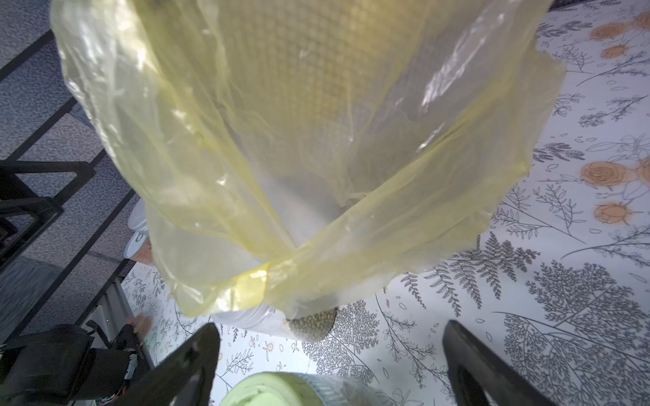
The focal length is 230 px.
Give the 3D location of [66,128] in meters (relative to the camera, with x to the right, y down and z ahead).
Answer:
(-0.571, -0.155, 0.494)

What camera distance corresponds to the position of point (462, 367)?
8.0 centimetres

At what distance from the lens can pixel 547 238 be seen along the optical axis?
209 millimetres

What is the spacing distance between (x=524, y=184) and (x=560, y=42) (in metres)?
0.225

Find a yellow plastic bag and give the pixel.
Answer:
[299,122]

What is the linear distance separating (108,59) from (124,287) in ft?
2.242

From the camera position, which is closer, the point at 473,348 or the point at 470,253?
the point at 473,348

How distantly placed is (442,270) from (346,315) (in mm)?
116

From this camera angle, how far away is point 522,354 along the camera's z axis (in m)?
0.181

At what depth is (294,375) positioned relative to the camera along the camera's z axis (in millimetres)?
133

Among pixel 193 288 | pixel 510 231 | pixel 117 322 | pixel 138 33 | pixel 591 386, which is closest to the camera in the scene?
pixel 138 33

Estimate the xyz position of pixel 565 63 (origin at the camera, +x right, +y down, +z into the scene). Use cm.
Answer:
(30.2, -16.8, 28.8)

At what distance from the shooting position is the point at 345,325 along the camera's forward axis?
0.258 meters

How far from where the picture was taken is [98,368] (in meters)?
0.347

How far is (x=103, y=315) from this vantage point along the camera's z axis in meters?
0.534

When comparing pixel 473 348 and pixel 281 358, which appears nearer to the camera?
pixel 473 348

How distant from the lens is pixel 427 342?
0.214 m

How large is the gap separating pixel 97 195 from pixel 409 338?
73.2cm

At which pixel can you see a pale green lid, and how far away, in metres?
(277, 389), 0.122 metres
